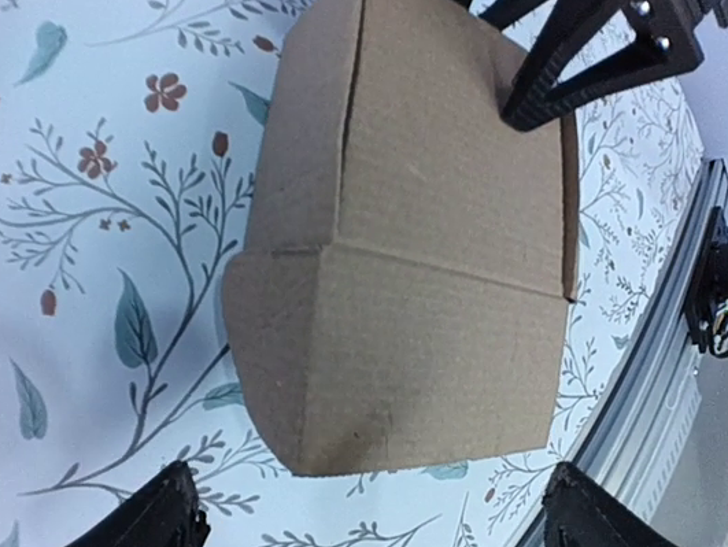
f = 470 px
I need to know if pixel (599, 406) is closer than 20 cm to the camera.
=> no
Which one's further back, pixel (597, 509) or pixel (483, 269)? Tell me briefly.
=> Farther: pixel (483, 269)
How far back from the lens is pixel (560, 329) in centimeters? Tell me briefly.
=> Estimated at 16.4 cm.
What's the camera's distance to pixel (413, 87) in centimeters? Tell me briefly.
=> 13.1 cm or so.
Give me the depth of pixel (313, 32). Give it in centimeters. Tell me briefly.
=> Around 14.5 cm.
How far into the scene is pixel (374, 32), counting from the camera in centimeters? Tell me briefly.
=> About 12.5 cm from the camera.
